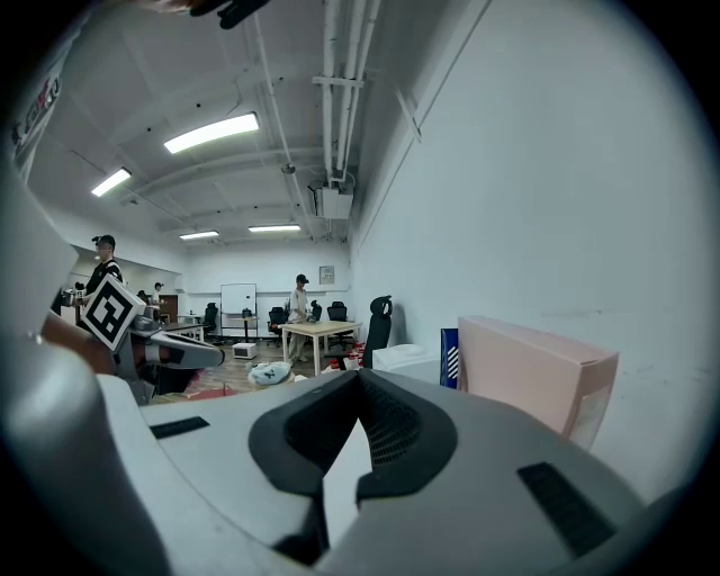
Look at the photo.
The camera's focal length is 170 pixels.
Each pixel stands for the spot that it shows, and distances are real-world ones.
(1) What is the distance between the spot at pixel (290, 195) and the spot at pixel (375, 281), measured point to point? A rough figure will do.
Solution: 2.7 m
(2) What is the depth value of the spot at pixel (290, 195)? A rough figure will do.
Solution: 3.2 m
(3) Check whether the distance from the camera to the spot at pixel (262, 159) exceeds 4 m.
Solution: no
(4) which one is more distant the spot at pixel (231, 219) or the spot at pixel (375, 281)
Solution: the spot at pixel (231, 219)
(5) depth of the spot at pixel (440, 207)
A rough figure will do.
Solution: 0.7 m
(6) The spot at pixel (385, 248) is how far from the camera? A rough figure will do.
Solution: 1.7 m
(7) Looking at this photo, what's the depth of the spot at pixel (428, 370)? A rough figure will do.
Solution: 0.7 m
